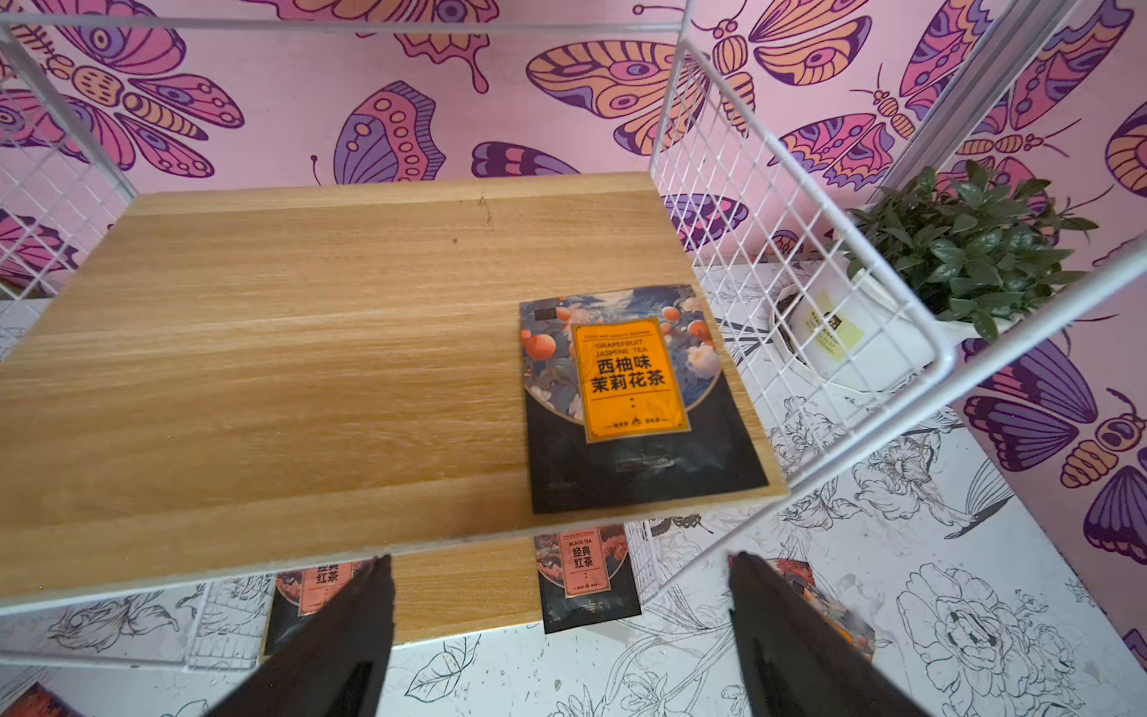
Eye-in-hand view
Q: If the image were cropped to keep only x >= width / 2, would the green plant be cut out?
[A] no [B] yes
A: [A] no
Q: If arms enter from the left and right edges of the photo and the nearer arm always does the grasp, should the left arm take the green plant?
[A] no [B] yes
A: [A] no
